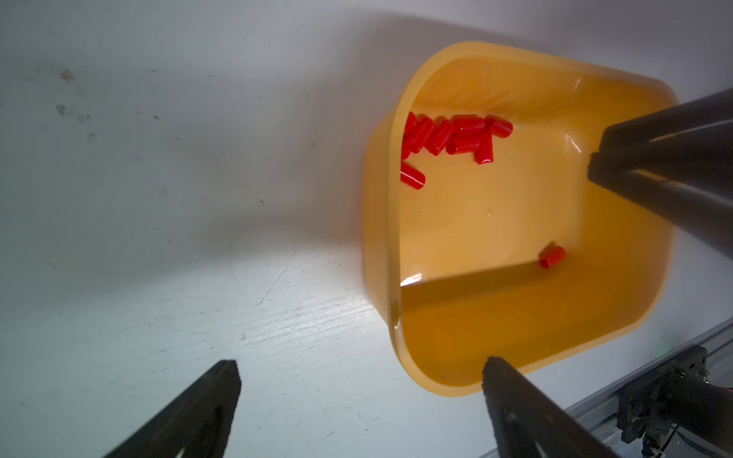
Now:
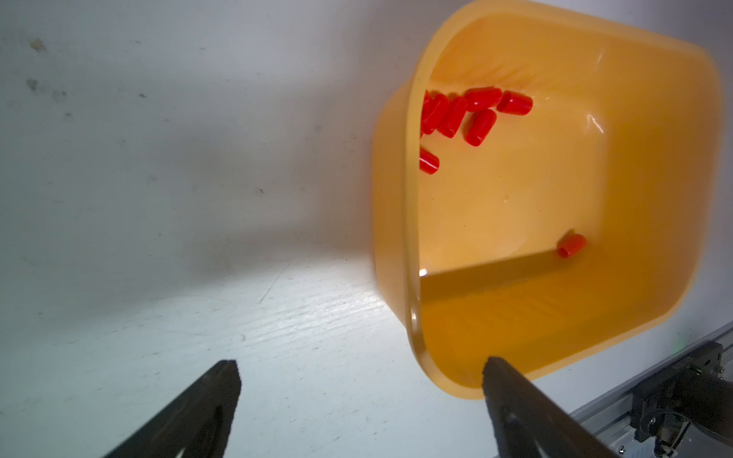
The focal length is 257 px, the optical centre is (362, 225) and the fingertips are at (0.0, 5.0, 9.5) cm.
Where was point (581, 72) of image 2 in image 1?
[554, 100]
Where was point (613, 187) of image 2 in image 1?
[590, 203]
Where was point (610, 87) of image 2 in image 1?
[583, 113]
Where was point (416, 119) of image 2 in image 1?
[398, 140]
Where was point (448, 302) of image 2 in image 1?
[433, 307]
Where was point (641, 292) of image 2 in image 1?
[615, 299]
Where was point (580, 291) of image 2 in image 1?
[559, 298]
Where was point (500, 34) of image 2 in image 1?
[475, 71]
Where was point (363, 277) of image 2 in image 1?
[354, 281]
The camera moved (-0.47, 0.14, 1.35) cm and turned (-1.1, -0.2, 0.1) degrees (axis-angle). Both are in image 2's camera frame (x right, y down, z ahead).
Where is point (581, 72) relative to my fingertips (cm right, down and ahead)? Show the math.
Same point in image 1: (554, 100)
Lens distortion: small
With the camera's turn undone = (554, 100) rotated by (1.1, 0.2, -0.1) degrees = (557, 93)
Parallax in x = 557 - 581 = -24 px
Pixels from centre = 557 - 362 = 195 px
Depth = (focal length * move right - pixels from centre * move ahead) / parallax = (257 * (-0.47) - 195 * 1.35) / (-24) = (-120.79 - 263.25) / (-24) = -384.04 / (-24) = 16.0 cm
Right of the camera ~ 13.7 cm
Down from the camera ~ -9.0 cm
Offset = (right, down, depth) - fingertips = (13.7, -9.0, 16.0) - (0.0, 5.0, 9.5) = (13.7, -14.0, 6.5) cm
Between the fingers? no
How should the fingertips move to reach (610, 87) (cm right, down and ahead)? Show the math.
Same point in image 1: (583, 113)
Lens distortion: small
With the camera's turn undone = (583, 113) rotated by (1.1, 0.2, -0.1) degrees = (586, 106)
Parallax in x = 586 - 610 = -24 px
Pixels from centre = 586 - 362 = 224 px
Depth = (focal length * move right - pixels from centre * move ahead) / parallax = (257 * (-0.47) - 224 * 1.35) / (-24) = (-120.79 - 302.4) / (-24) = -423.19 / (-24) = 17.6 cm
Right of the camera ~ 17.0 cm
Down from the camera ~ -8.9 cm
Offset = (right, down, depth) - fingertips = (17.0, -8.9, 17.6) - (0.0, 5.0, 9.5) = (17.0, -13.9, 8.1) cm
Between the fingers? no
